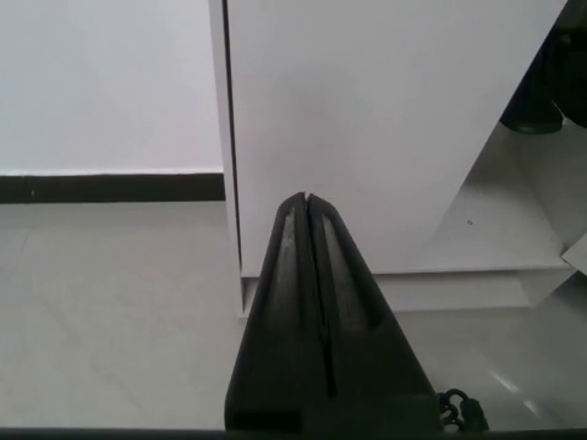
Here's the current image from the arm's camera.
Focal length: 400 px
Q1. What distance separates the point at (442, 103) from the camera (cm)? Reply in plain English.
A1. Seen from the camera, the point at (442, 103) lies at a depth of 32.0 cm.

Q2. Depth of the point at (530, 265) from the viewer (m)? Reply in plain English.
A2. The point at (530, 265) is at a depth of 0.537 m.

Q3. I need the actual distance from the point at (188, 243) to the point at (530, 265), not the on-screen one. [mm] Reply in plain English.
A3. The real-world distance between the point at (188, 243) and the point at (530, 265) is approximately 498 mm.

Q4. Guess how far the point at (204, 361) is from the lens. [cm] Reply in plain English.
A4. The depth of the point at (204, 361) is 54.6 cm.

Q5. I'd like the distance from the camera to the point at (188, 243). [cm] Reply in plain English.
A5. The point at (188, 243) sits 65.1 cm from the camera.

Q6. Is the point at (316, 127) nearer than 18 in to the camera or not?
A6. Yes.

